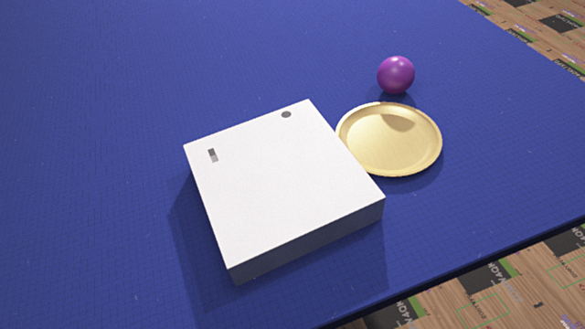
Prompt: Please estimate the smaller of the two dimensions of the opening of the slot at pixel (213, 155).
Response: ~0.3in.

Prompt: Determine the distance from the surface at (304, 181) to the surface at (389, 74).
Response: ~9.0in.

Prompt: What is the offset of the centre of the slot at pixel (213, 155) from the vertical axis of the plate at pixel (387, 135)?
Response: ~9.2in.

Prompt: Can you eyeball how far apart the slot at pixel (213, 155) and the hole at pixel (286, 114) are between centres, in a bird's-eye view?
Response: ~4.5in.

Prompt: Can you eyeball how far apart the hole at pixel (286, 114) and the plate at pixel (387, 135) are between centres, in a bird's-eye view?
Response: ~5.5in.

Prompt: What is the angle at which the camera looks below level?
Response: ~49 deg.

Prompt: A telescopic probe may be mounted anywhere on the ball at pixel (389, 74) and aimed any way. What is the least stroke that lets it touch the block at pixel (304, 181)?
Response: ~4.7in.

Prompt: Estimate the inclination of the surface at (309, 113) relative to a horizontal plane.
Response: ~0 deg.

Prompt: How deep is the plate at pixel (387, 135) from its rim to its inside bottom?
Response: ~0.3in.

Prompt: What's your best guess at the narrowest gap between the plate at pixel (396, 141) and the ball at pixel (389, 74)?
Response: ~0.7in.

